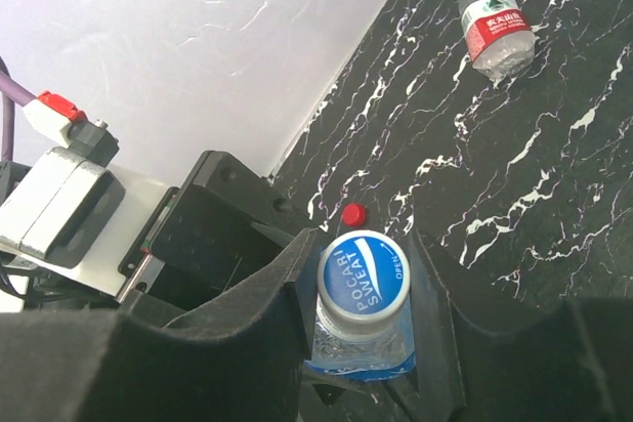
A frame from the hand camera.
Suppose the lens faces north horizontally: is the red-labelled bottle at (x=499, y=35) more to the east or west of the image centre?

east

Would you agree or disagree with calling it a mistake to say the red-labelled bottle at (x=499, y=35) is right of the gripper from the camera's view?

disagree

